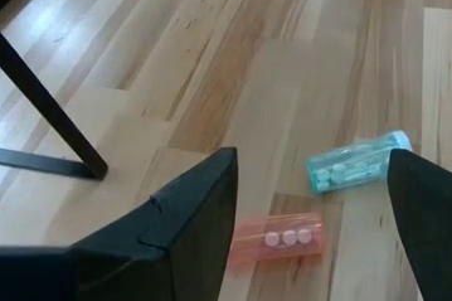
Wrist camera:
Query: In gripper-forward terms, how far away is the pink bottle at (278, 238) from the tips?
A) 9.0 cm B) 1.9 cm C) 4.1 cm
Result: A
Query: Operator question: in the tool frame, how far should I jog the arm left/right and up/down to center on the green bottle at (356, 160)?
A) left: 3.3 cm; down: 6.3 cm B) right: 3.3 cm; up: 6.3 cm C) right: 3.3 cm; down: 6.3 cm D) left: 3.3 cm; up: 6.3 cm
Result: C
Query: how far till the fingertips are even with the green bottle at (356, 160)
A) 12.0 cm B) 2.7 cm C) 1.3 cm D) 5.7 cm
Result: A
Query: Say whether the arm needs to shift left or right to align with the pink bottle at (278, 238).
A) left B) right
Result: A
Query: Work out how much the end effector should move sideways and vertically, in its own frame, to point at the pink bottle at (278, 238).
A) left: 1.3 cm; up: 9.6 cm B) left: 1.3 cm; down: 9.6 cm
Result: B
